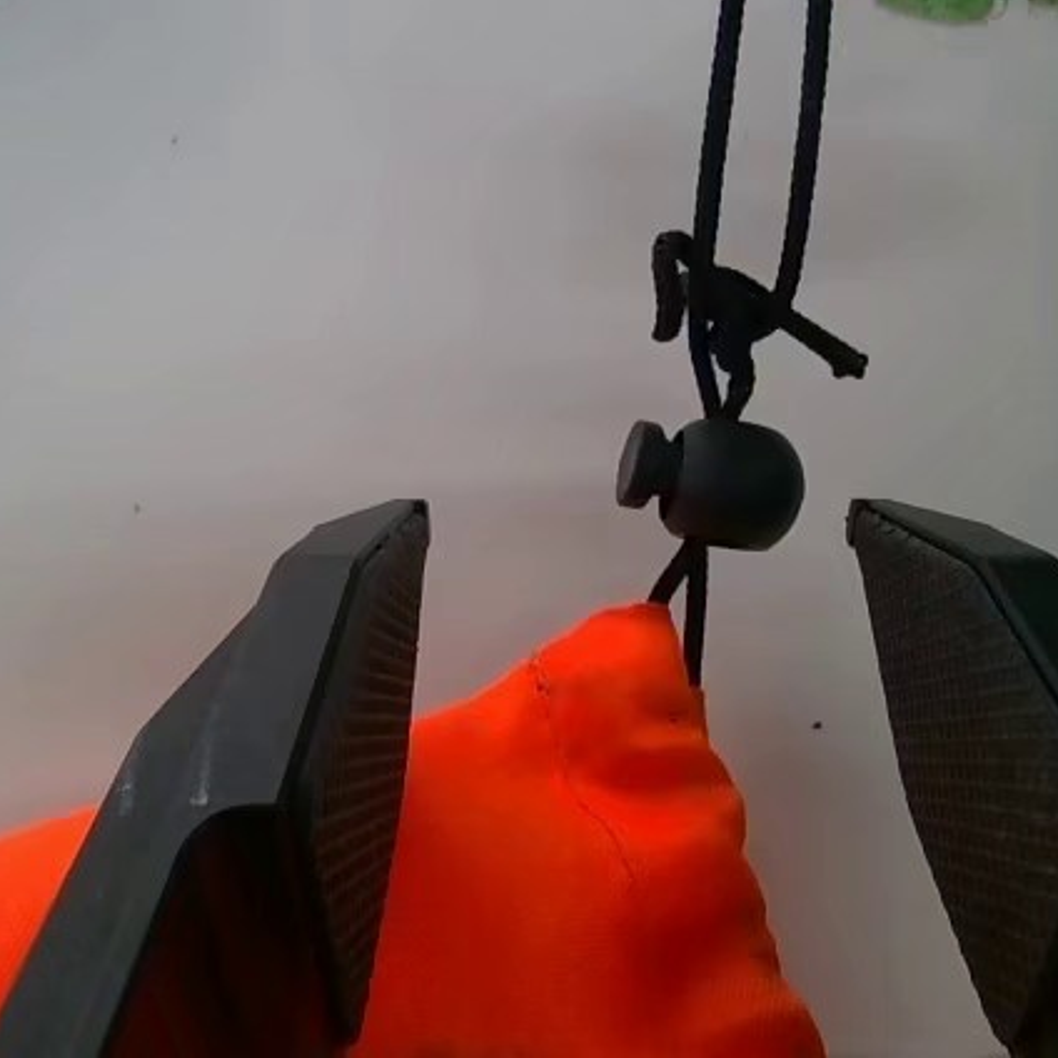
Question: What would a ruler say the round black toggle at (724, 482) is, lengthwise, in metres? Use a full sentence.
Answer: Lengthwise, the round black toggle at (724, 482) comes in at around 0.019 m.

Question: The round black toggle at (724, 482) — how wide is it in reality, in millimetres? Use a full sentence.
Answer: The physical width of the round black toggle at (724, 482) comes out to 12 mm.

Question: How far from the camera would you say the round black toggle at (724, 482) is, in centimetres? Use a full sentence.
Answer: The estimated depth of the round black toggle at (724, 482) from the camera is 9.6 cm.

